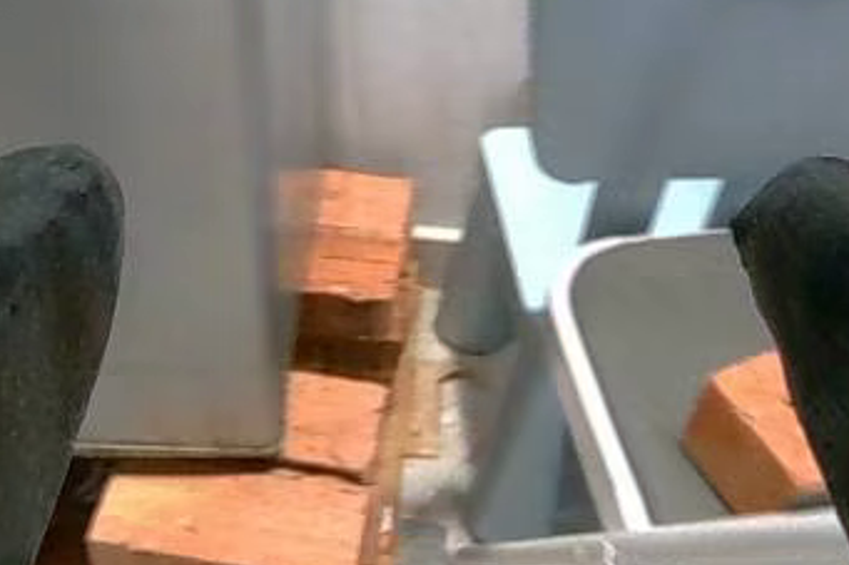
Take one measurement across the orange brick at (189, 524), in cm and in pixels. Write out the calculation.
Actual size ≈ 20.3 cm
Opposite edges: (97, 509), (359, 554)
Size in the image = √((359 − 97)² + (554 − 509)²) = 266 px
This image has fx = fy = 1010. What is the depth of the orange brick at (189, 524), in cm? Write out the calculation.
Depth = focal length × actual size / size in the image = 1010 × 20.3 / 266 = 77.1 cm
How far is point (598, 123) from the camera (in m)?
0.63
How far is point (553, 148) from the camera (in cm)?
64.7
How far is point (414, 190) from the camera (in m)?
1.11
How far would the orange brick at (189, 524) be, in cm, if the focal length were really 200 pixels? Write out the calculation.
Depth = focal length × actual size / size in the image = 200 × 20.3 / 266 = 15.3 cm
